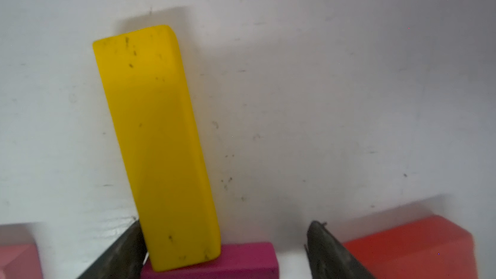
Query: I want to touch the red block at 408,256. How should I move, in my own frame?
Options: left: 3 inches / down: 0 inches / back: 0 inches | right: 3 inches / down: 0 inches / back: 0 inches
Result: right: 3 inches / down: 0 inches / back: 0 inches
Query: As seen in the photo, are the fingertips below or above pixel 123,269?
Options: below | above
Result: above
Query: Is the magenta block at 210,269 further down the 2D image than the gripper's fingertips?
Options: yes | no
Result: yes
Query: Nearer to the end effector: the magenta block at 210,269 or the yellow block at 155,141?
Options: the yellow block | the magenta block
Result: the magenta block
